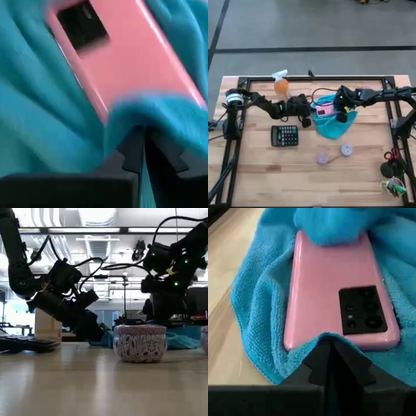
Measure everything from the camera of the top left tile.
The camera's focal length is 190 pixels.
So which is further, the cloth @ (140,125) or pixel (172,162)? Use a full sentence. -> Comparing how far the cloth @ (140,125) and pixel (172,162) are from the camera, the farther is the cloth @ (140,125).
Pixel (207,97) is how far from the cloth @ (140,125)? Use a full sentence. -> The distance from the cloth @ (140,125) to pixel (207,97) is 62 millimeters.
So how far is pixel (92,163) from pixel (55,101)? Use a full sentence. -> Pixel (92,163) and pixel (55,101) are 50 millimeters apart.
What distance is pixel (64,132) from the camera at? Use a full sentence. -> In this image, the depth of pixel (64,132) is roughly 134 millimeters.
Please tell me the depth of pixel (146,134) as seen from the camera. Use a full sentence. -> Pixel (146,134) sits 90 millimeters from the camera.
